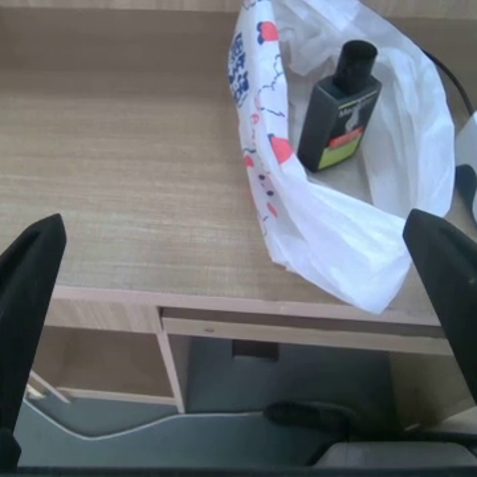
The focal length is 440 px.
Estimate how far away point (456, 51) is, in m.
0.554
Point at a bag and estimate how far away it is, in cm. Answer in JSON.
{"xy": [331, 233], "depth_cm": 30.0}
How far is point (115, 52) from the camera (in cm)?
55.0
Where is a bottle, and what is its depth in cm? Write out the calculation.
Pixel: (346, 92)
Opposite edges: (317, 170), (364, 41)
Size in the image = sqrt((364 - 317)**2 + (170 - 41)**2) = 137 px
Physical size ~ 12.1 cm
Distance = focal length * physical size / size in the image = 440 * 12.1 / 137 = 38.9 cm
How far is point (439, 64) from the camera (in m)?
0.530
